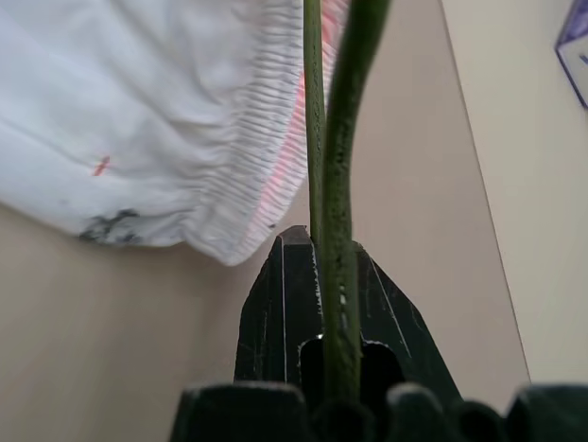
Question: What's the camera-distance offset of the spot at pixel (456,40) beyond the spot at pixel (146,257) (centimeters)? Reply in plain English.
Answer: The depth offset of the spot at pixel (456,40) relative to the spot at pixel (146,257) is 15.2 cm.

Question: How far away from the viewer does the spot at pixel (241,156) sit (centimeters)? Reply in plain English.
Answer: From the viewpoint of this photo, the spot at pixel (241,156) is 14.5 cm away.

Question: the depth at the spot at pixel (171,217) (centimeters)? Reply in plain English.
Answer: Seen from the camera, the spot at pixel (171,217) lies at a depth of 14.3 cm.

